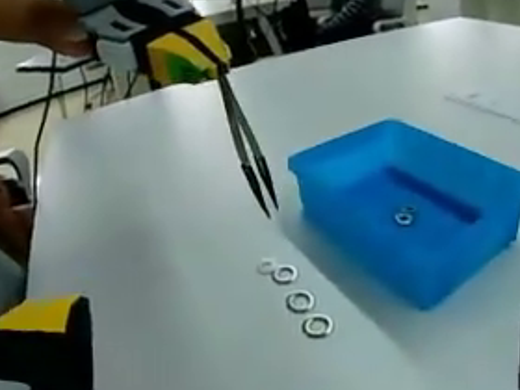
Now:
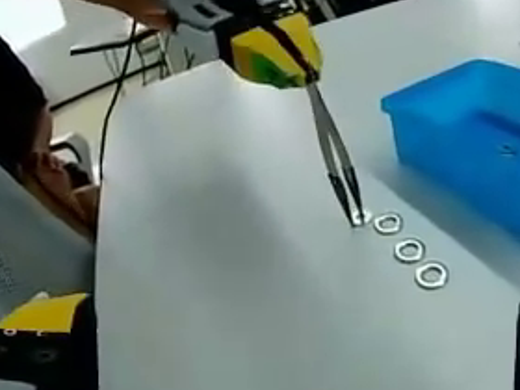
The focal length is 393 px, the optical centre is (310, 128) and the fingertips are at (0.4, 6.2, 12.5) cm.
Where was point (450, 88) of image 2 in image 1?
[358, 148]
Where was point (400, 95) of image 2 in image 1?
[307, 155]
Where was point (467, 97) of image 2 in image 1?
[375, 156]
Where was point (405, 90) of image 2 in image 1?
[313, 149]
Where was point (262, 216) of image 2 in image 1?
[173, 257]
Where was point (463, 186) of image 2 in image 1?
[358, 245]
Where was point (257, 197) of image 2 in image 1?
[168, 240]
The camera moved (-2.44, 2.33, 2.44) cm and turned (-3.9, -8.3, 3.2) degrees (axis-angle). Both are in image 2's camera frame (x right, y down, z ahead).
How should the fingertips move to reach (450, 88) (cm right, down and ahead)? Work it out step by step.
Same point in image 1: (358, 148)
Lens distortion: too large to triangulate
Depth ≈ 32.8 cm
Right of the camera ≈ 12.2 cm
Down from the camera ≈ -3.6 cm
From the fingertips = (right, down, depth) − fingertips = (12.2, -3.6, 32.8) − (0.4, 6.2, 12.5) = (11.8, -9.8, 20.3) cm
Would closing now pinch that exact spot? no
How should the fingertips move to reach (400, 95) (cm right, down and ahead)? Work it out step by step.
Same point in image 1: (307, 155)
Lens distortion: small
Corrected for the turn = (307, 155) rotated by (3.9, 8.3, -3.2) degrees = (365, 127)
Disparity in x = 365 − 400 = -35 px
Pixels from centre = 365 − 310 = 55 px
Depth = (focal length × move right − pixels from centre × move ahead) / disparity = (393 × (-2.44) − 55 × 2.44) / (-35) = (-958.92 − 134.2) / (-35) = -1093.12 / (-35) = 31.2 cm
Right of the camera = (x − centre x) × depth / focal length = (400 − 310) × 31.2 / 393 = 7.1 cm
Down from the camera = (y − centre y) × depth / focal length = (95 − 128) × 31.2 / 393 = -2.6 cm
From the fingertips = (right, down, depth) − fingertips = (7.1, -2.6, 31.2) − (0.4, 6.2, 12.5) = (6.7, -8.8, 18.7) cm
Would closing now pinch that exact spot? no
